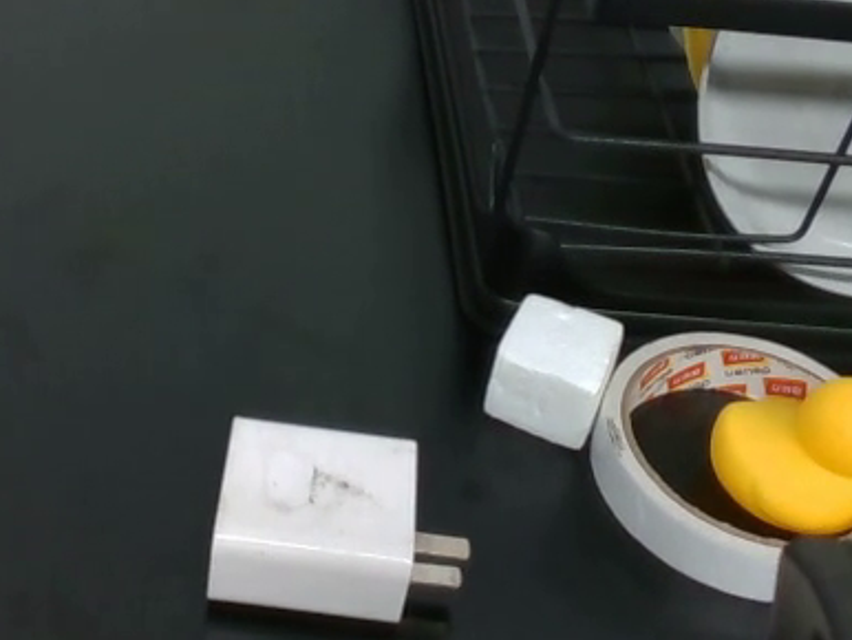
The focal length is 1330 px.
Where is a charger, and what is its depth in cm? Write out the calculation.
Position in the image: (314, 521)
Edge pixels: (332, 613), (354, 434)
Apparent size = √((354 - 332)² + (613 - 434)²) = 180 px
Physical size ≈ 5.0 cm
Depth = focal length × physical size / apparent size = 1330 × 5.0 / 180 = 36.9 cm
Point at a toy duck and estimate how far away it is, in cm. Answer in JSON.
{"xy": [800, 464], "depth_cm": 39.7}
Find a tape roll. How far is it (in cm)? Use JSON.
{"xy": [722, 555], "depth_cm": 38.2}
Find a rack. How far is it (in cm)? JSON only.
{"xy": [546, 206], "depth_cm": 52.2}
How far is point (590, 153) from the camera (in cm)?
55.7
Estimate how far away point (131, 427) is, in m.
0.412
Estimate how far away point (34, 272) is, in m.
0.466
